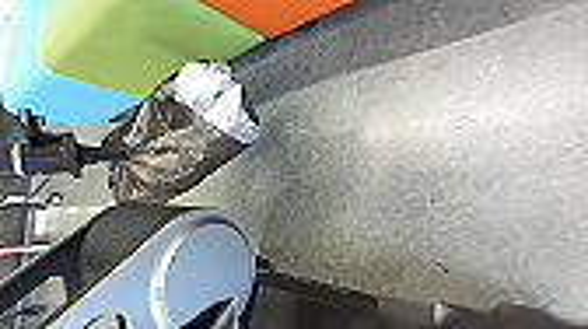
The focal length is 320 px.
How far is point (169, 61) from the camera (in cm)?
88.3
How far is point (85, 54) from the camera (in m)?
0.828
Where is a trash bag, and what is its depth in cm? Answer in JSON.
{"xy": [180, 134], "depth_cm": 63.0}
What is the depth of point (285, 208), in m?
0.837
